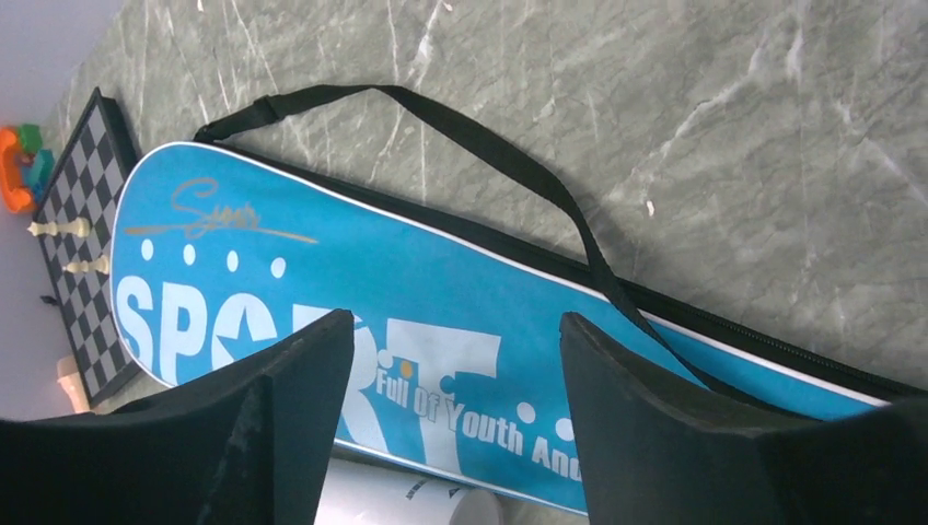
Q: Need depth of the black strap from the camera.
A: 15.9 inches
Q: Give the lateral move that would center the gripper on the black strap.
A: Left by 6.6 inches
